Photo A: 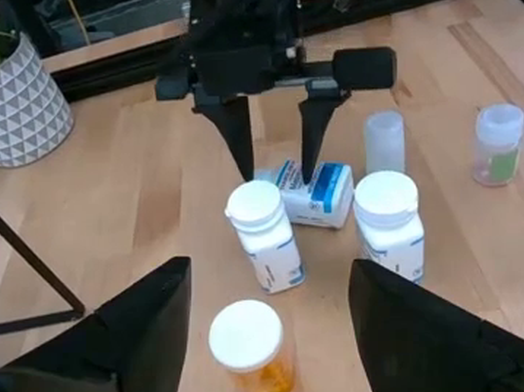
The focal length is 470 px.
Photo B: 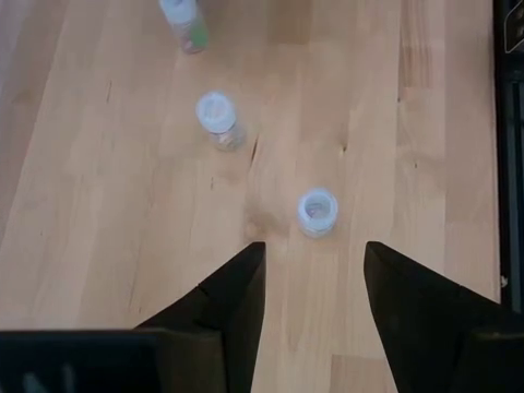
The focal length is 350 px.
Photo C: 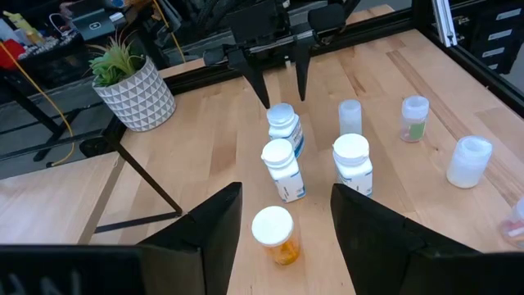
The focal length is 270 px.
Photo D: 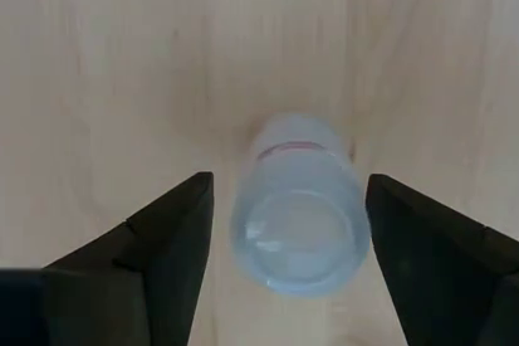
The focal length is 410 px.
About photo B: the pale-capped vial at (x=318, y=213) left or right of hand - Right
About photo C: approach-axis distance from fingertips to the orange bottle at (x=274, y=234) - 0.136 meters
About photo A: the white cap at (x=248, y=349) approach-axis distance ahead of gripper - 0.137 meters
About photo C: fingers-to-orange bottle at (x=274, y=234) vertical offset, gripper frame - Down 0.123 meters
